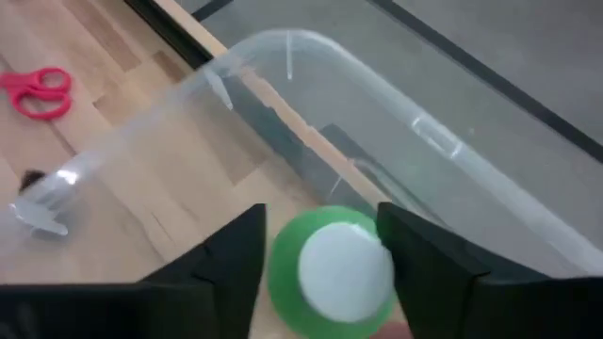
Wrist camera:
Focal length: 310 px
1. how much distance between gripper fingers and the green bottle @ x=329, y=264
roughly 2.5 centimeters
